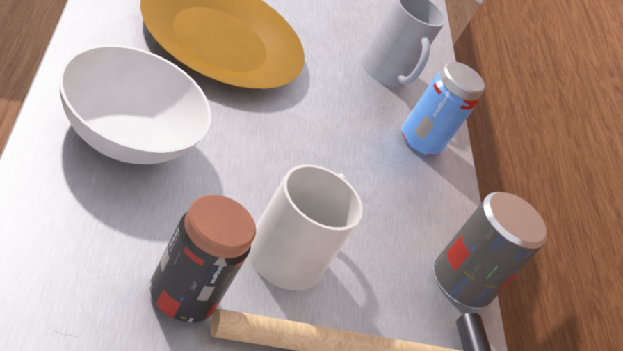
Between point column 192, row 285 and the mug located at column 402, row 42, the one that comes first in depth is point column 192, row 285.
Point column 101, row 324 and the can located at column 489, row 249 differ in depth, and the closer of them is point column 101, row 324.
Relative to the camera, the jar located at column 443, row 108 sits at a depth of 1046 mm.
